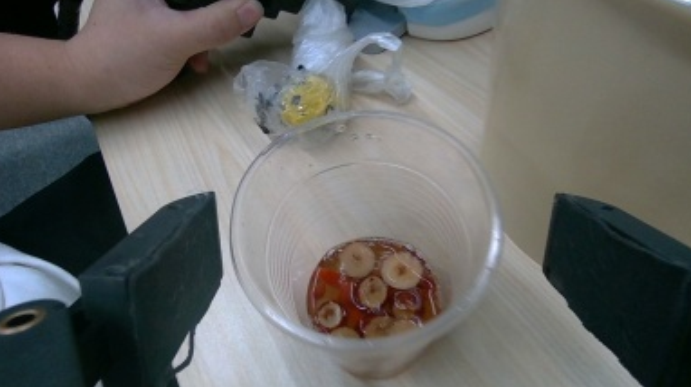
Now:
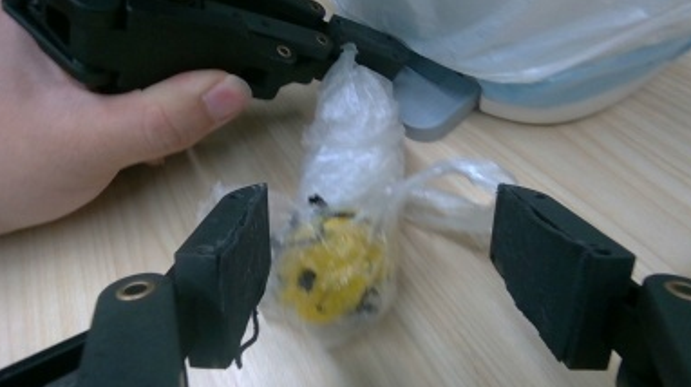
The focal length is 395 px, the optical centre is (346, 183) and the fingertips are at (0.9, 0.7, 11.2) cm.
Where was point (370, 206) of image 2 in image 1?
[330, 70]
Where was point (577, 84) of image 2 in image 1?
[455, 5]
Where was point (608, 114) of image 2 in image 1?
[488, 32]
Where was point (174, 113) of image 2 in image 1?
[222, 18]
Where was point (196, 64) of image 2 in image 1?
out of view
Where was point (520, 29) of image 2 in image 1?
out of view
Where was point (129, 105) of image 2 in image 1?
[197, 15]
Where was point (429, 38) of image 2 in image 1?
out of view
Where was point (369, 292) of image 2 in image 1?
[329, 107]
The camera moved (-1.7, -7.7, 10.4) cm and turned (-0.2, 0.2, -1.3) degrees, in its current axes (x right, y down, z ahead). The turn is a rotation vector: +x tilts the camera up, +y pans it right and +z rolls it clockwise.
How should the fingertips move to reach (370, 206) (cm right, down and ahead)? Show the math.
In image 1: (330, 70)
Lens distortion: small
Corrected for the turn = (330, 70) rotated by (0.2, -0.2, 1.3) degrees = (331, 68)
Disparity in y = 68 - 206 = -138 px
Pixels from centre = 68 - 183 = -115 px
Depth = (focal length * move down - pixels from centre * move ahead) / disparity = (395 * (-7.7) - (-115) * 10.4) / (-138) = (-3041.5 - (-1196)) / (-138) = -1845.5 / (-138) = 13.4 cm
Right of the camera = (x - centre x) * depth / focal length = (370 - 346) * 13.4 / 395 = 0.8 cm
Down from the camera = (y - centre y) * depth / focal length = (206 - 183) * 13.4 / 395 = 0.8 cm
From the fingertips = (right, down, depth) - fingertips = (0.8, 0.8, 13.4) - (0.9, 0.7, 11.2) = (-0.1, 0.1, 2.2) cm
Would closing now pinch that exact spot? no
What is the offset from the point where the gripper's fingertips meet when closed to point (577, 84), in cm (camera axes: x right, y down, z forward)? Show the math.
In image 1: (455, 5)
Lens distortion: small
Corrected for the turn = (455, 5) rotated by (0.2, -0.2, 1.3) degrees = (458, 6)
Disparity in x = 458 - 577 = -119 px
Pixels from centre = 458 - 346 = 112 px
Depth = (focal length * move right - pixels from centre * move ahead) / disparity = (395 * (-1.7) - 112 * 10.4) / (-119) = (-671.5 - 1164.8) / (-119) = -1836.3 / (-119) = 15.4 cm
Right of the camera = (x - centre x) * depth / focal length = (577 - 346) * 15.4 / 395 = 9.0 cm
Down from the camera = (y - centre y) * depth / focal length = (84 - 183) * 15.4 / 395 = -3.9 cm
From the fingertips = (right, down, depth) - fingertips = (9.0, -3.9, 15.4) - (0.9, 0.7, 11.2) = (8.1, -4.6, 4.2) cm
Would closing now pinch that exact spot? no
